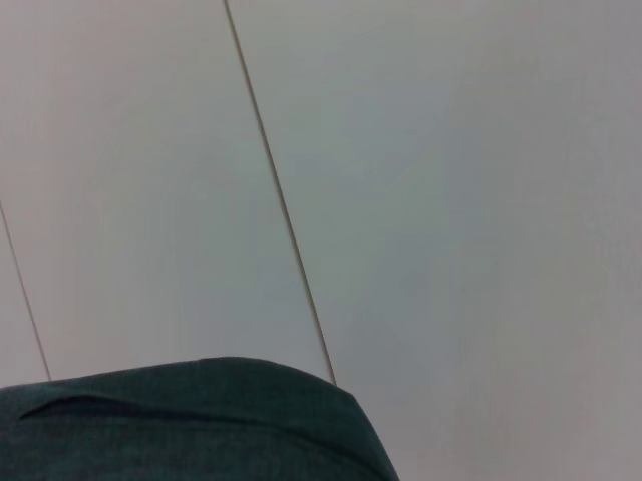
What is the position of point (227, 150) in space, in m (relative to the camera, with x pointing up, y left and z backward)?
(0.079, 0.086, -0.520)

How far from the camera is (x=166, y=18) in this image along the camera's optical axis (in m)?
0.53

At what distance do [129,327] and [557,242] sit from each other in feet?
1.33

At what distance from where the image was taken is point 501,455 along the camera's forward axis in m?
0.45

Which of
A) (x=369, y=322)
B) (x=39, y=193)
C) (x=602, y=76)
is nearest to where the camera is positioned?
(x=602, y=76)

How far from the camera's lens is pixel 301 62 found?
47.6 cm

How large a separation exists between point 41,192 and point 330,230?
33.2 cm

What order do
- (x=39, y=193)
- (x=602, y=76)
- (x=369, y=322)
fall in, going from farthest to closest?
(x=39, y=193) → (x=369, y=322) → (x=602, y=76)

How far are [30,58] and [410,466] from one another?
1.723 ft

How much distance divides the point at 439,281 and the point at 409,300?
0.095ft

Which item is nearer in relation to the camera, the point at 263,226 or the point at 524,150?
the point at 524,150

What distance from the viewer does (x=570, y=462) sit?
43.3 cm

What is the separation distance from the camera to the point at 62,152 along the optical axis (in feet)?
2.00

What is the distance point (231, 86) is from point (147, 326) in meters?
0.24

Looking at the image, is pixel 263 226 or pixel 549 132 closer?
pixel 549 132

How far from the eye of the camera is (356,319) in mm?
490

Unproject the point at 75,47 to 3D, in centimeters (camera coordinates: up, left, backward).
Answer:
(18.4, 23.8, -57.9)

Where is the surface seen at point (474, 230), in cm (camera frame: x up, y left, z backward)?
(0.8, -10.6, -43.8)

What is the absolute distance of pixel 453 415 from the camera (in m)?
0.47

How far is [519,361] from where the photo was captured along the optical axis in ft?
1.44

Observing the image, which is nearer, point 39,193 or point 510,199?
point 510,199

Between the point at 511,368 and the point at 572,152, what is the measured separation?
0.16 metres

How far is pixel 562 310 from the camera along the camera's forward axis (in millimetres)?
421
